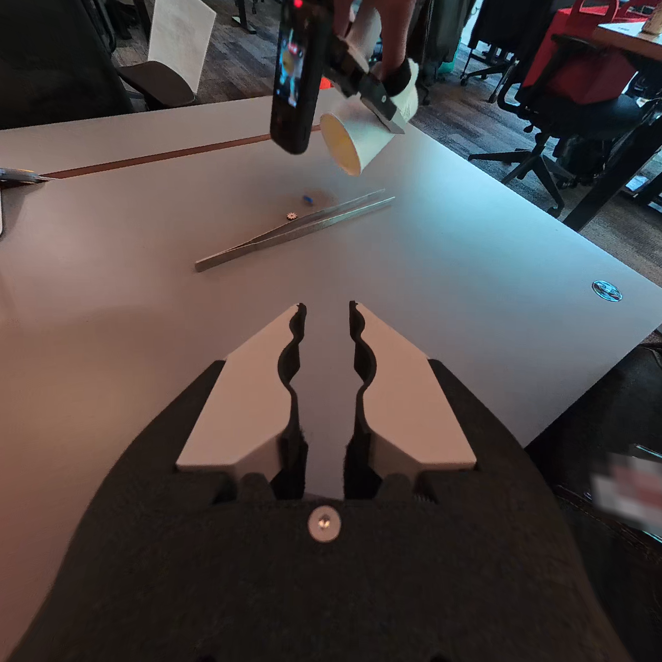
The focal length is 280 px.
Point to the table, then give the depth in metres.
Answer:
(465,250), 0.374 metres

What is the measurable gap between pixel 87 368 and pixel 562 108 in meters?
1.968

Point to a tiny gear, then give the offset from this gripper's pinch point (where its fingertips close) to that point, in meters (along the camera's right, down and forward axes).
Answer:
[292, 216], offset (-0.053, -0.144, 0.230)

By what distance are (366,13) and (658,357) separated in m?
0.478

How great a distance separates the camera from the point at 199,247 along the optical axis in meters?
0.338

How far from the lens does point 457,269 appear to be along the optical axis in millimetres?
353

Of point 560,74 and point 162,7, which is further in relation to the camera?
point 162,7

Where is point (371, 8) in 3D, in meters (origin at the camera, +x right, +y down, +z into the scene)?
(0.038, -0.299, 0.257)

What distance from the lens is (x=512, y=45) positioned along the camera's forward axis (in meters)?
2.257

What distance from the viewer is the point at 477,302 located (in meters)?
0.326

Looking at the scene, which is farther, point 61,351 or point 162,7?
point 162,7

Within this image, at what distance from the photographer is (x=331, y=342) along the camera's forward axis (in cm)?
28.2

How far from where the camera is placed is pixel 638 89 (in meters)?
1.606

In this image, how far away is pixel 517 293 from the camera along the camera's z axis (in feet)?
1.113

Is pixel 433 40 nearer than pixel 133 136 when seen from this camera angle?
No

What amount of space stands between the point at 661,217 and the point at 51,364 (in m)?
2.863

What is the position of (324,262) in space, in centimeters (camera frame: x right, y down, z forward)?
(-0.7, -8.4, 34.1)

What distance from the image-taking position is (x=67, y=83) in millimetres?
636

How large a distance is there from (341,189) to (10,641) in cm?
52.0
